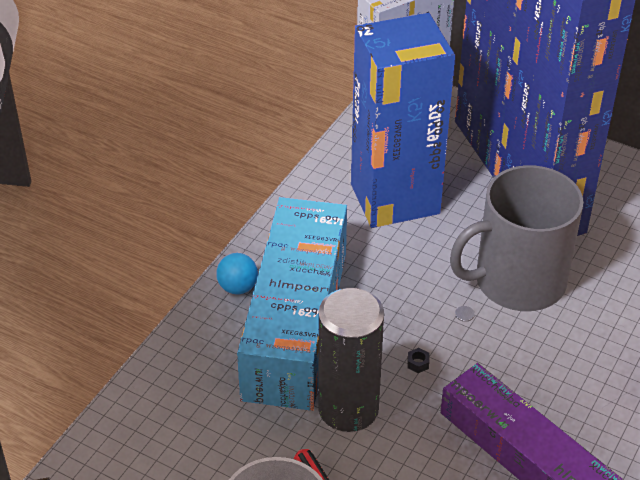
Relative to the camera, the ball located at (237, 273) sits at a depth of 1.2 m.
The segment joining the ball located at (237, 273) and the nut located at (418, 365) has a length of 0.2 m.
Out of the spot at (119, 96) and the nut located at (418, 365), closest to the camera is the nut located at (418, 365).
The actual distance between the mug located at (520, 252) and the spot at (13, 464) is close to 1.1 m.
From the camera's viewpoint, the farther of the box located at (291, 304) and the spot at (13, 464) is the spot at (13, 464).
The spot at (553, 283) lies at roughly 1.2 m from the camera.
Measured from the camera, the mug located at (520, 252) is 1.2 m away.
